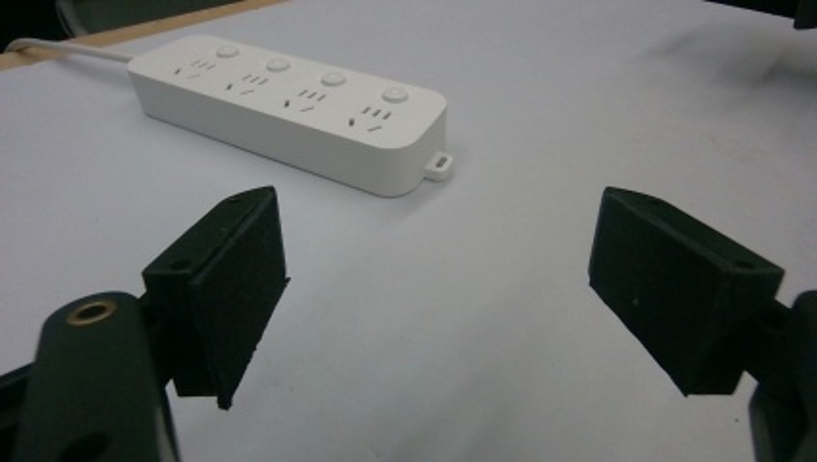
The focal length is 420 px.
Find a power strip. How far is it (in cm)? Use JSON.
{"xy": [342, 122], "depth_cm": 22.3}
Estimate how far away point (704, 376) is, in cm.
7.6
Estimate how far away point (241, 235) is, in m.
0.083
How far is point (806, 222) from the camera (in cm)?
22.1
